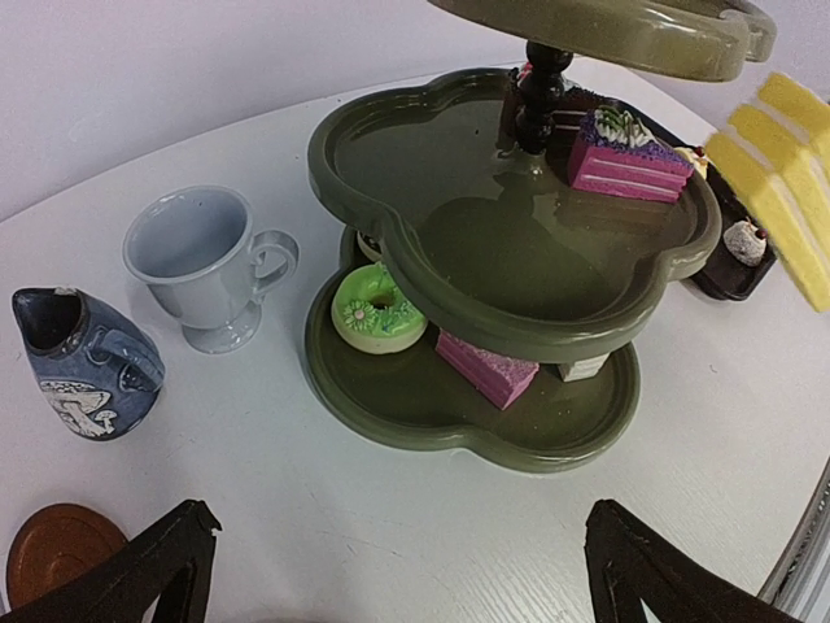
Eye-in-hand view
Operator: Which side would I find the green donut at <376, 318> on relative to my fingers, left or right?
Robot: left
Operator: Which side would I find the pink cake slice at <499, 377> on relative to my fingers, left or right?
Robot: right
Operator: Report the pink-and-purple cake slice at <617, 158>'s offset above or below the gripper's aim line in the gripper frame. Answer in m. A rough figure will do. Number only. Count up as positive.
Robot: 0.07
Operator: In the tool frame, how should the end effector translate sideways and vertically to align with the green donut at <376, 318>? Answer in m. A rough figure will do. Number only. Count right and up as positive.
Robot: -0.02, -0.05
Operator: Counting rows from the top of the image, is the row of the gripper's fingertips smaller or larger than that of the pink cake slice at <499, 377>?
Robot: larger
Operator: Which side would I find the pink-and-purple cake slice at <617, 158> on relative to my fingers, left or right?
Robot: right
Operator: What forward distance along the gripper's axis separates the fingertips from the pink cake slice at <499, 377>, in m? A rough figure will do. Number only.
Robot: 0.16
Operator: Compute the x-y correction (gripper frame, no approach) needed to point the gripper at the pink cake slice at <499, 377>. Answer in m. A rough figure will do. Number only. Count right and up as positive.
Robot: 0.06, -0.07
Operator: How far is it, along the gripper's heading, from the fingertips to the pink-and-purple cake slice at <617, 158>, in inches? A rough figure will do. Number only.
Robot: 6
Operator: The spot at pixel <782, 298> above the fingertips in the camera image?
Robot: yes
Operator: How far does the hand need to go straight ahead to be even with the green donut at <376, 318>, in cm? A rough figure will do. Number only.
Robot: 20
